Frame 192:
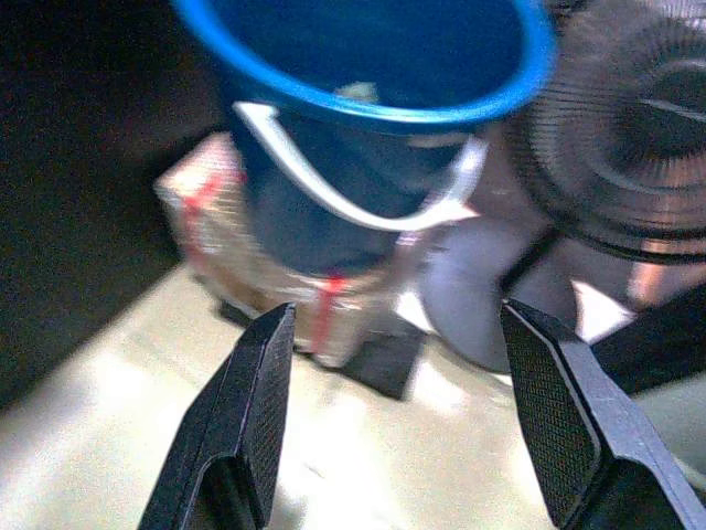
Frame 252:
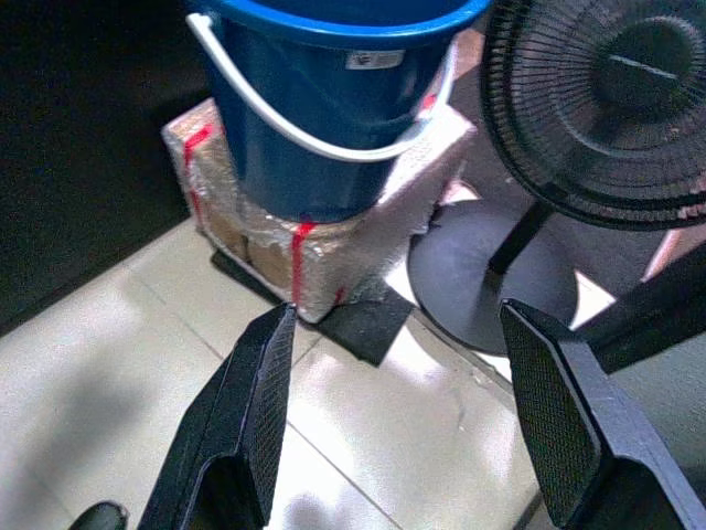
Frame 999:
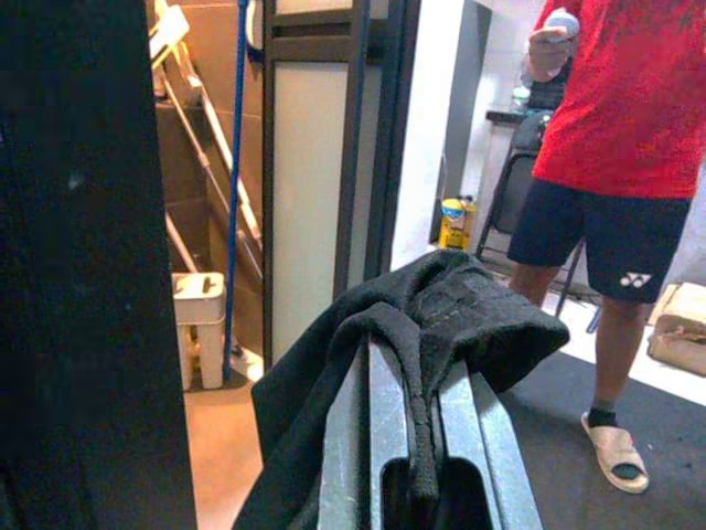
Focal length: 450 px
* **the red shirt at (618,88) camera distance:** 97.6 cm
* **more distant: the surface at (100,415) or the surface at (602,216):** the surface at (602,216)
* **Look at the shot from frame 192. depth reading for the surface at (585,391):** 7.4 cm
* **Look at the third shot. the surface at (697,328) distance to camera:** 153.0 cm
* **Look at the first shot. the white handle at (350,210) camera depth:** 36.9 cm
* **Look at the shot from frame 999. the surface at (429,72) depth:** 103.8 cm
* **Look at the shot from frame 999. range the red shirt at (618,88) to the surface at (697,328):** 102.0 cm
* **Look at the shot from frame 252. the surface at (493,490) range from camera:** 72.1 cm
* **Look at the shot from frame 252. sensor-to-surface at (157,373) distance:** 73.1 cm
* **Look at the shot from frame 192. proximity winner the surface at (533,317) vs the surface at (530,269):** the surface at (533,317)
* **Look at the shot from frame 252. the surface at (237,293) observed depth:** 82.6 cm
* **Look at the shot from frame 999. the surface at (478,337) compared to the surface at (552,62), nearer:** the surface at (478,337)
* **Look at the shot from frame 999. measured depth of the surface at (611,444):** 116.1 cm
